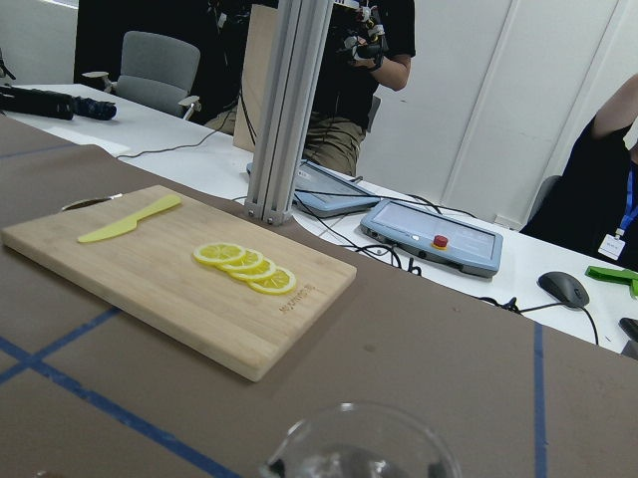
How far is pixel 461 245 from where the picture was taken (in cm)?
97.6

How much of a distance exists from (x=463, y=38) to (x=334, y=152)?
114.4 cm

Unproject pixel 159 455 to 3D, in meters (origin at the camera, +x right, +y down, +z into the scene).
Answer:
(-0.110, 0.150, 0.317)

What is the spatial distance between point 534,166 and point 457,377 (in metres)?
2.12

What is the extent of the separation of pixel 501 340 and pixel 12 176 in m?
0.69

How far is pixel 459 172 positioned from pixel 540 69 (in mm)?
607

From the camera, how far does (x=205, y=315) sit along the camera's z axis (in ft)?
1.43

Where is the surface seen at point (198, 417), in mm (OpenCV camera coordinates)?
(-93, 138, 352)

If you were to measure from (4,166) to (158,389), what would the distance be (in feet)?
1.66

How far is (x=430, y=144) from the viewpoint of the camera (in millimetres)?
2446

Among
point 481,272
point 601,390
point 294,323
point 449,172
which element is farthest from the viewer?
point 449,172

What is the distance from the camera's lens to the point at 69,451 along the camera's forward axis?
0.30 meters

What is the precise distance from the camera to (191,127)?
147.2cm

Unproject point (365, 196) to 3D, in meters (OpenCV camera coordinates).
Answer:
(0.111, -0.100, 1.128)

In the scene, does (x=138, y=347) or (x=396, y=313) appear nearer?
(x=138, y=347)

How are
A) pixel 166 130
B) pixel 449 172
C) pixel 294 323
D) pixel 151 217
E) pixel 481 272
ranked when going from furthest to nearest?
pixel 449 172 → pixel 166 130 → pixel 481 272 → pixel 151 217 → pixel 294 323

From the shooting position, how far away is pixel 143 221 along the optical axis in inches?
22.53

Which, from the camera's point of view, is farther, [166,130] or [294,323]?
[166,130]

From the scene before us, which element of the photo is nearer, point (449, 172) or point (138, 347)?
point (138, 347)

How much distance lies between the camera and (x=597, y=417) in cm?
45.4

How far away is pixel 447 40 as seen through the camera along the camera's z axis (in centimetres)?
225.5

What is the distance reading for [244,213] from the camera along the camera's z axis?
683 mm

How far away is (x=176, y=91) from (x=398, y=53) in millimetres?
1478
